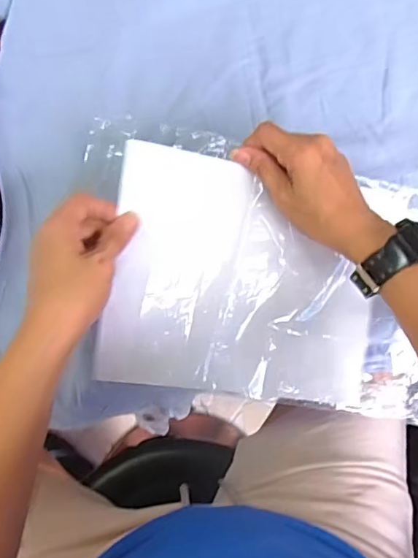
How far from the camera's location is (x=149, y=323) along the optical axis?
0.441m

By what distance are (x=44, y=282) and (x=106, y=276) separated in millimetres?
45

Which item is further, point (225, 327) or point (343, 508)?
point (343, 508)

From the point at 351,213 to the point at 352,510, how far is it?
0.984 ft

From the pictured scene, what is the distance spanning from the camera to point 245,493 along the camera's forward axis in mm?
532

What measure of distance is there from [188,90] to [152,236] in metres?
0.207

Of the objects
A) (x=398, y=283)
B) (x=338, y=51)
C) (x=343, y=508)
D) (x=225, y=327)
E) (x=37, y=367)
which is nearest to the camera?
(x=37, y=367)

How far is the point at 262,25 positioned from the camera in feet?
1.851

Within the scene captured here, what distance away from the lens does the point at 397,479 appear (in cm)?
54.2

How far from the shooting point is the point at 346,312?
487 mm

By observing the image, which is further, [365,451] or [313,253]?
[365,451]

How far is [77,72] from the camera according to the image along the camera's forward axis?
0.540m

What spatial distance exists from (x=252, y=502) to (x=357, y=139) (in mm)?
393

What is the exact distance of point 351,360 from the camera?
488mm

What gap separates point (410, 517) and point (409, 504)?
0.013 meters

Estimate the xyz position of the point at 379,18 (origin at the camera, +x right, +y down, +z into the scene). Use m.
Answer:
(0.189, -0.288, 0.581)

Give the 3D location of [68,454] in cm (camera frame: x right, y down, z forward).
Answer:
(-29.0, 36.4, 103.3)

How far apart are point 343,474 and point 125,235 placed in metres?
0.336

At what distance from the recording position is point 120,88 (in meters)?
0.548

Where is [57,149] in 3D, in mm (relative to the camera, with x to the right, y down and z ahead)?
(-157, -133, 528)

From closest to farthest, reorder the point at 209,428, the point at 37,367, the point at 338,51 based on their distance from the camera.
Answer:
the point at 37,367 < the point at 338,51 < the point at 209,428

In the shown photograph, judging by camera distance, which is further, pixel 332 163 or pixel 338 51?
pixel 338 51

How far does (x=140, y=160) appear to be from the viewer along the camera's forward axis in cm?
42.1
